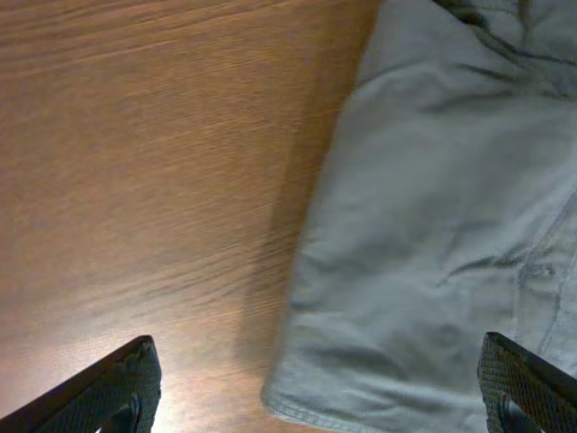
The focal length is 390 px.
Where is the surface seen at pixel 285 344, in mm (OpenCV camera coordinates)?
(-1, 85, 259)

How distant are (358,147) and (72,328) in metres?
0.240

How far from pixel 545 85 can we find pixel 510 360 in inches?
9.23

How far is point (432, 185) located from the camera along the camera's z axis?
25.9cm

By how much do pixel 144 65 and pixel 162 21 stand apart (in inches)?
1.11

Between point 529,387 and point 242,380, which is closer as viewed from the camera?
point 529,387

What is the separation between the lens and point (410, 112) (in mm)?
248

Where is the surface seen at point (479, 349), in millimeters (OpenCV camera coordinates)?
(130, 91, 254)

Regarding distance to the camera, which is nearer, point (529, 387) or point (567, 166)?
point (529, 387)

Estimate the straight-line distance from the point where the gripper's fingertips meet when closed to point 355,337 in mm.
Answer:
169

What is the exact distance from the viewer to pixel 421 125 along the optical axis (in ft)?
0.819

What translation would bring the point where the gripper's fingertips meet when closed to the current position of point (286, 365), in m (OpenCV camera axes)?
(-0.008, 0.064, 0.163)

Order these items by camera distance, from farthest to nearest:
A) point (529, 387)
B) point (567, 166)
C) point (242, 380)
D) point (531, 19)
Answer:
point (242, 380)
point (567, 166)
point (531, 19)
point (529, 387)

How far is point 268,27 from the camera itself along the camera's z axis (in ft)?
0.778

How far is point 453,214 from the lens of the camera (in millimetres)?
261

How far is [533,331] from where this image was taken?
25.5 cm

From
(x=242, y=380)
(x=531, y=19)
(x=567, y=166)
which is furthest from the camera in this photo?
(x=242, y=380)

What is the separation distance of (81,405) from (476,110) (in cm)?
25.9

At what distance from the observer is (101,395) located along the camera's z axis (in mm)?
74

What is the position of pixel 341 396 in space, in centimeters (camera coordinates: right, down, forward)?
(3.6, 12.0, 25.7)

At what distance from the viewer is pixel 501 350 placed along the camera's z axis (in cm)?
8.1

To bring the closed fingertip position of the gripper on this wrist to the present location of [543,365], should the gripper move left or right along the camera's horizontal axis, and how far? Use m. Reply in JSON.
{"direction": "right", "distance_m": 0.042}

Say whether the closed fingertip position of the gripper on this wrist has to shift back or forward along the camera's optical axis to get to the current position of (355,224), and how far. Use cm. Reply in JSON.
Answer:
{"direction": "forward", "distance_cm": 16.9}

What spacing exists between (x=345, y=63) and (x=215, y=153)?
10.0 cm

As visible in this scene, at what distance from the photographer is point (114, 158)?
0.260m

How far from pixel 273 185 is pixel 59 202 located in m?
0.141
